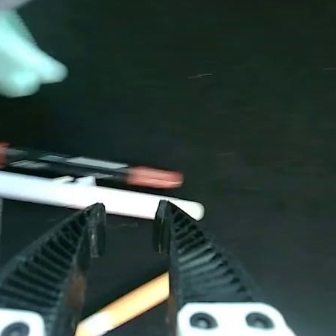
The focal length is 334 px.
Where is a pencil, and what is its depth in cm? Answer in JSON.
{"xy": [121, 312], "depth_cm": 18.7}
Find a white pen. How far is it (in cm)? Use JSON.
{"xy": [70, 194], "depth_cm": 19.2}
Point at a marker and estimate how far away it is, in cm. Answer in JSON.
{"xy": [48, 162], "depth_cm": 19.5}
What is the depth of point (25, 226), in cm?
19.7
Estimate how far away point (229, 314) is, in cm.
7.6
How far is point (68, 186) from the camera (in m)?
0.19
